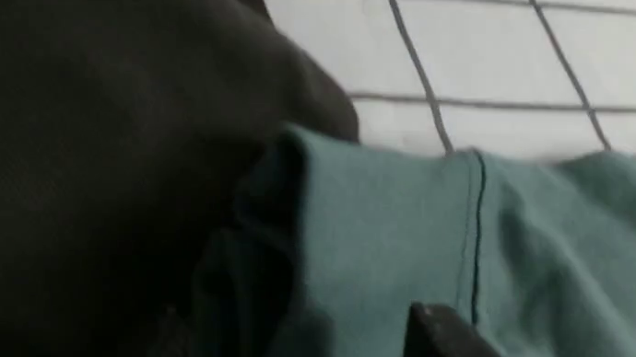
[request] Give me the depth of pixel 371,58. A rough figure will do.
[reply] 22 cm.
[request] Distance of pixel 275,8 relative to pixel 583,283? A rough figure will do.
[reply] 10 cm.
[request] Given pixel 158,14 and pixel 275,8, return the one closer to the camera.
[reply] Pixel 158,14.
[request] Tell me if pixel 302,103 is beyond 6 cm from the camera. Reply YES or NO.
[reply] YES.
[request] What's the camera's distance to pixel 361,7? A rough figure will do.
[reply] 23 cm.
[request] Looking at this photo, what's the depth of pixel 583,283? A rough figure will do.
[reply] 18 cm.
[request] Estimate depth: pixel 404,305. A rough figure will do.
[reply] 15 cm.
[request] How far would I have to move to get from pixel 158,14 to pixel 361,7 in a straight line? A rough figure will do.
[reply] 11 cm.
